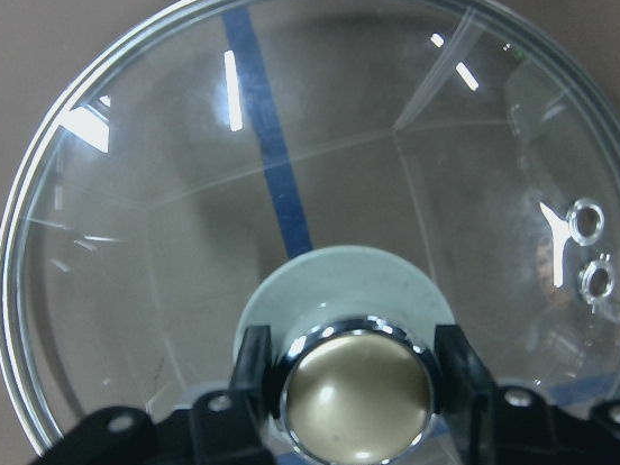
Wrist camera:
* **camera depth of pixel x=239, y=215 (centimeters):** 20.0
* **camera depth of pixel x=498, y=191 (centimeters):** 19.7
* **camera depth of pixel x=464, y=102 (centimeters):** 19.0
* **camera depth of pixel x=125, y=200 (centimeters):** 19.9
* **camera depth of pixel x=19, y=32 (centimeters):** 18.7
